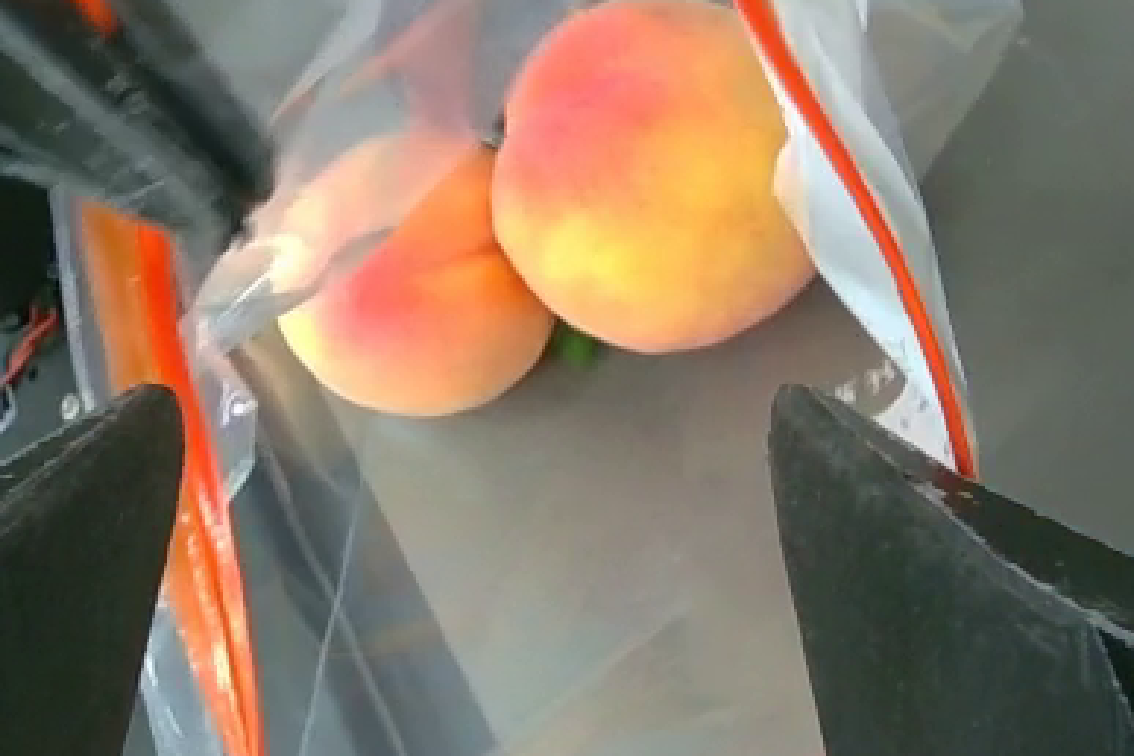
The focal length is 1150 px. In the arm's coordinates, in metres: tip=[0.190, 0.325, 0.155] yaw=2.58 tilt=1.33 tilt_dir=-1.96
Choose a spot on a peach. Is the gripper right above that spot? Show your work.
Peach: pixel (423, 329)
Where the gripper would land: (839, 552)
Offset right in the image: about -0.077 m
Offset up in the image: about 0.051 m
Image right, in the arm's axes = (cos(yaw), sin(yaw)) = (cos(2.58), sin(2.58)) = (-0.846, 0.533)
Image up, in the arm's axes = (-sin(yaw), cos(yaw)) = (-0.533, -0.846)
Move = offset right * image right + offset up * image up = -0.077 * (-0.846, 0.533) + 0.051 * (-0.533, -0.846) = (0.038, -0.084) m
New position = tip + move = (0.190, 0.325) + (0.038, -0.084) = (0.228, 0.241) m
Length of the move = sqrt(0.038^2 + (-0.084)^2) = 0.092 m
Lined up (within 0.02 m)? 0.092 >= 0.02, so no
